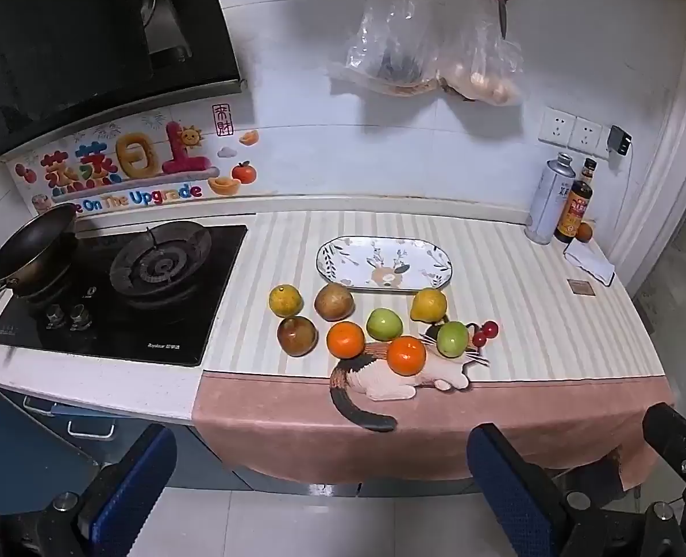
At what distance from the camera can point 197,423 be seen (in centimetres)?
49.6

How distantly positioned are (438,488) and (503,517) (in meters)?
1.151

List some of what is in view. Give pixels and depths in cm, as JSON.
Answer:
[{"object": "oval plate", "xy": [385, 264], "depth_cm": 73.6}, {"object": "stove", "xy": [129, 292], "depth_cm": 63.2}]

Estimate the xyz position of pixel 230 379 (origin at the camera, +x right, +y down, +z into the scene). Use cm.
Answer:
(-18.5, 16.5, 54.3)

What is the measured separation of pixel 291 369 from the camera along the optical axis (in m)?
0.561

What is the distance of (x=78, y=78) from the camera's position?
0.420m

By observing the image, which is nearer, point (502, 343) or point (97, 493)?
point (97, 493)

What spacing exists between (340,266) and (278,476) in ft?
1.487

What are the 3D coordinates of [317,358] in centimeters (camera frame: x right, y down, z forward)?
(-4.2, 13.4, 57.6)

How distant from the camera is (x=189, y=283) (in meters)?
0.694

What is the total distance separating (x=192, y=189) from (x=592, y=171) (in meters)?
1.030

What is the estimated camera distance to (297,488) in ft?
3.201

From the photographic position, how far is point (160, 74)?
54.6cm

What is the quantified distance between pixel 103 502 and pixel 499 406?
0.572 m

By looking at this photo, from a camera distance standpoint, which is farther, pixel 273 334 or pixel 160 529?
pixel 160 529

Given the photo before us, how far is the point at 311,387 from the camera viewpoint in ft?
1.763

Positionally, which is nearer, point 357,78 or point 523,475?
point 523,475

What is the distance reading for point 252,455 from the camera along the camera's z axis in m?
0.557
